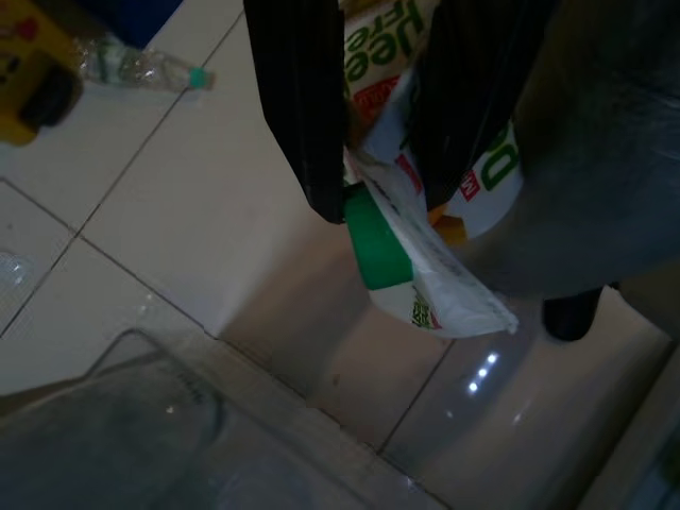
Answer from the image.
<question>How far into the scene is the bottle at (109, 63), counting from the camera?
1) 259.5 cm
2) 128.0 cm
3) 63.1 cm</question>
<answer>3</answer>
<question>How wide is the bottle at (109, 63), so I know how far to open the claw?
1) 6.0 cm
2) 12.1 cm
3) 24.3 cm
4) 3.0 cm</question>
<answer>1</answer>
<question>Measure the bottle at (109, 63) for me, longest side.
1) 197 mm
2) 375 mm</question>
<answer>1</answer>
